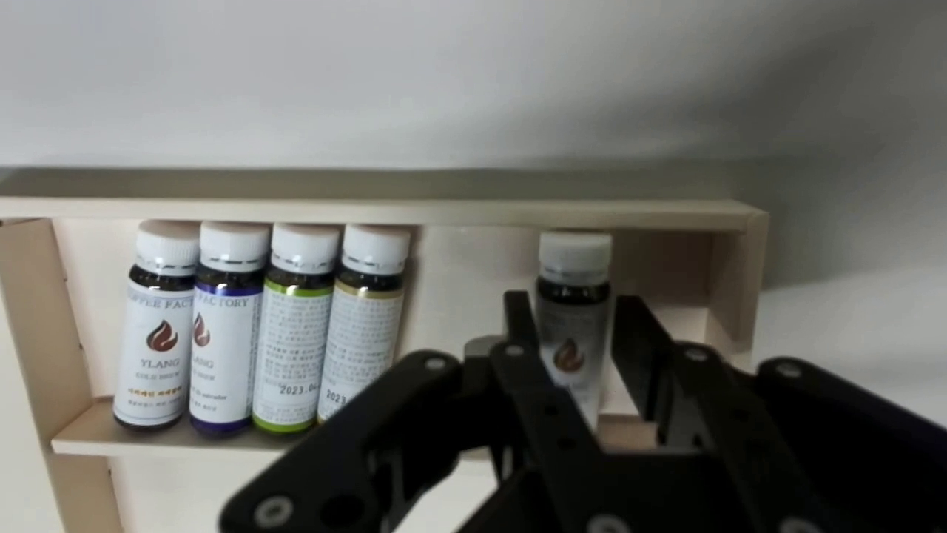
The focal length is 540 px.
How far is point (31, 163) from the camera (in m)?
0.20
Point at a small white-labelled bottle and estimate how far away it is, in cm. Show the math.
Pixel: (149, 406)
Edges: (147, 430), (168, 221)
Size in the image = sqrt((168 - 147)^2 + (430 - 221)^2) = 210 px
Actual size: about 7.8 cm
Depth = focal length * actual size / size in the image = 540 * 7.8 / 210 = 20.1 cm
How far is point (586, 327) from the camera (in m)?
0.16
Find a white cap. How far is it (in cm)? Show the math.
Pixel: (373, 245)
Edges: (342, 247), (408, 253)
Size in the image = sqrt((408 - 342)^2 + (253 - 247)^2) = 66 px
Actual size: about 2.2 cm
Depth = focal length * actual size / size in the image = 540 * 2.2 / 66 = 18.0 cm
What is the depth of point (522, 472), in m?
0.09
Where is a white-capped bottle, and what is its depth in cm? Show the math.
Pixel: (297, 286)
Edges: (281, 433), (306, 225)
Size in the image = sqrt((306 - 281)^2 + (433 - 225)^2) = 209 px
Actual size: about 7.7 cm
Depth = focal length * actual size / size in the image = 540 * 7.7 / 209 = 19.9 cm
